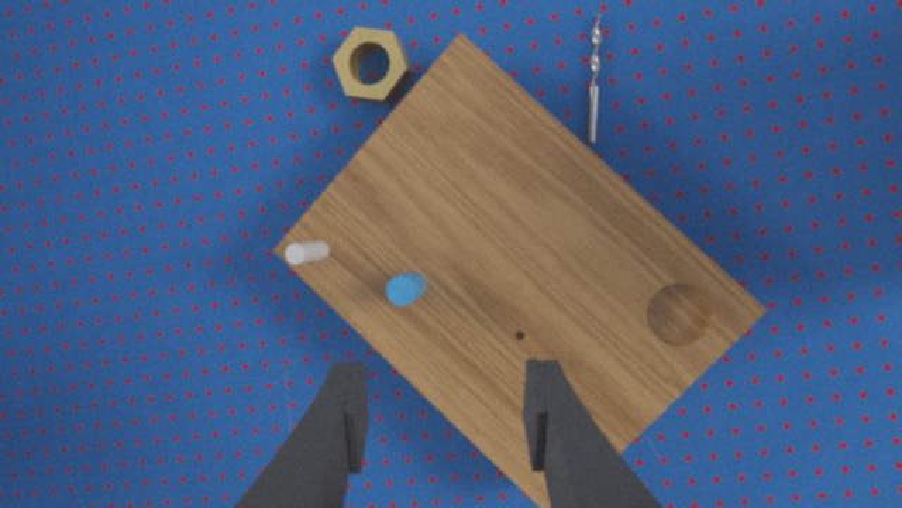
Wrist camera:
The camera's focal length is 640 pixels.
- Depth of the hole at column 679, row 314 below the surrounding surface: 0.006m
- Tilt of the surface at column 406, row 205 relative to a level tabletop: 0°
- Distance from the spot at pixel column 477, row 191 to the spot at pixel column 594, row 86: 0.082m
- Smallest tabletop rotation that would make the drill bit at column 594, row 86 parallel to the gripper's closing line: 87°
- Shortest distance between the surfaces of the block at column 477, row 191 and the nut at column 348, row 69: 0.015m
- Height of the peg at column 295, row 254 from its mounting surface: 0.029m
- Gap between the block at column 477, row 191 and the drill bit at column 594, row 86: 0.006m
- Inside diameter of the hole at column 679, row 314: 0.026m
